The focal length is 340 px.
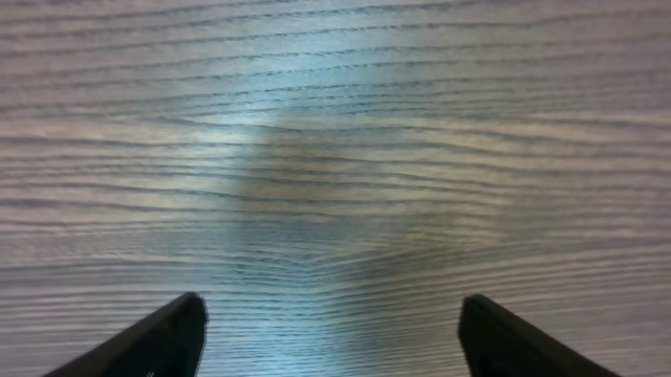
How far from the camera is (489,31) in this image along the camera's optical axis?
0.173 m

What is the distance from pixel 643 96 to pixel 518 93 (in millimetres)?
73

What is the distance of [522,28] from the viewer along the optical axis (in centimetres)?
17.4

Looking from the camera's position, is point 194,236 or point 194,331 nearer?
point 194,331

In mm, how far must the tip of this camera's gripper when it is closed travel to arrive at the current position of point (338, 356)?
118

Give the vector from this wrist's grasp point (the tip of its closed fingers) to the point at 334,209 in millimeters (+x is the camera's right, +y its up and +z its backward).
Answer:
(1, 23, -86)

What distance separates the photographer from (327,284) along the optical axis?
7.36 inches

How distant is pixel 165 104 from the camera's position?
0.165 metres

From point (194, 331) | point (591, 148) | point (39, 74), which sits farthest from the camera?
point (591, 148)

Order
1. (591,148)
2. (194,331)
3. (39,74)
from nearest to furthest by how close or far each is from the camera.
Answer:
(194,331)
(39,74)
(591,148)

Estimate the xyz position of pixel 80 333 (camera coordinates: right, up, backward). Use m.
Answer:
(-0.134, -0.078, -0.179)

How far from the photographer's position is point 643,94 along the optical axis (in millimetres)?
185

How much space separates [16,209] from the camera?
16.7cm

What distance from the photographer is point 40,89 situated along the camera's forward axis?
6.27 inches

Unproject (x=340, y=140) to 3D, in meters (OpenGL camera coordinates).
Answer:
(0.004, 0.024, -0.175)

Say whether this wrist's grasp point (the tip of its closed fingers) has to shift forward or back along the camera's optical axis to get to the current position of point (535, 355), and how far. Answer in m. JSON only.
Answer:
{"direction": "back", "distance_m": 0.033}

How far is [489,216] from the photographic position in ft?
0.620

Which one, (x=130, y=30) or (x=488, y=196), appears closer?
(x=130, y=30)

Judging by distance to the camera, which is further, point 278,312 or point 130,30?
point 278,312

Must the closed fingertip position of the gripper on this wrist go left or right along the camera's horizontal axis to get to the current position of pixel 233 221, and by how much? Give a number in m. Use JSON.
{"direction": "left", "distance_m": 0.051}

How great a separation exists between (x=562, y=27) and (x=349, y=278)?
0.174 metres

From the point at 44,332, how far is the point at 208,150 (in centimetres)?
13.1

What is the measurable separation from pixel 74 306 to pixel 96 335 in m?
0.020

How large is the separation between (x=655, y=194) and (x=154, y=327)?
0.258 m

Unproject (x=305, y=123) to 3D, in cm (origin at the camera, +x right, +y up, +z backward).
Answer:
(-1.4, 3.2, -17.2)

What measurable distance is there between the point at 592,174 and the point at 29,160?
11.64 inches

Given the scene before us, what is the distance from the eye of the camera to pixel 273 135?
0.564ft
